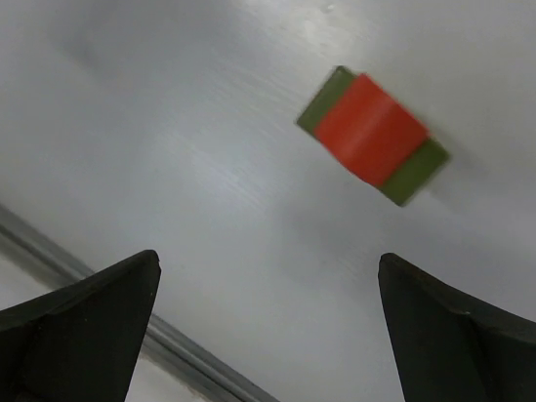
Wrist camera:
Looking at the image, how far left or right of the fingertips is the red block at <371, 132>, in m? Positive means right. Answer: +0.039
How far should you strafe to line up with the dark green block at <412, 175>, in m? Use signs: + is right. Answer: +0.059
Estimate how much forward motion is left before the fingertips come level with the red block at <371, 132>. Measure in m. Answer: 0.032
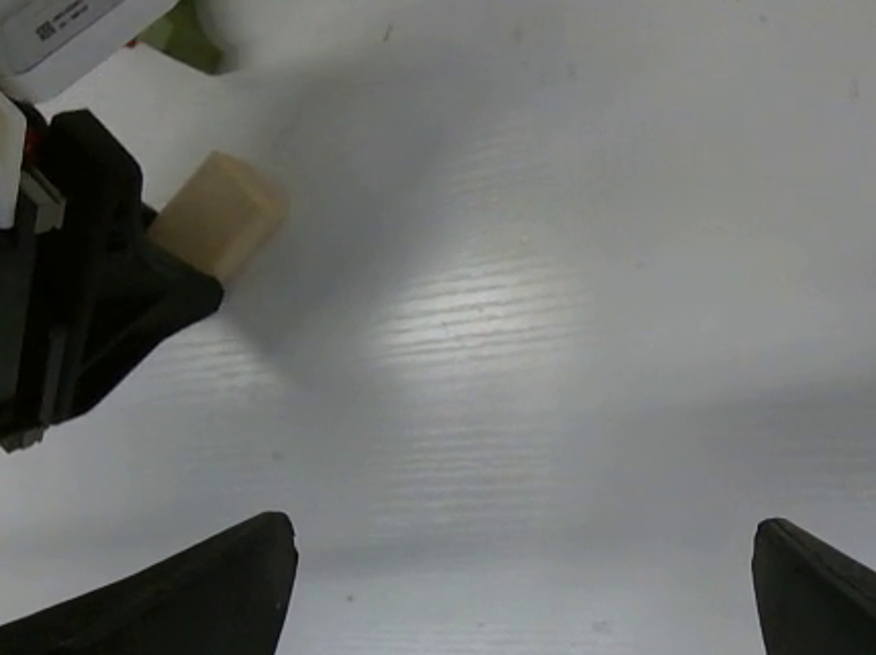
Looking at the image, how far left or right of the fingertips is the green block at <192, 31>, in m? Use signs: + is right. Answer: -0.121
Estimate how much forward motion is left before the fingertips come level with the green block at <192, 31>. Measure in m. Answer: 0.203
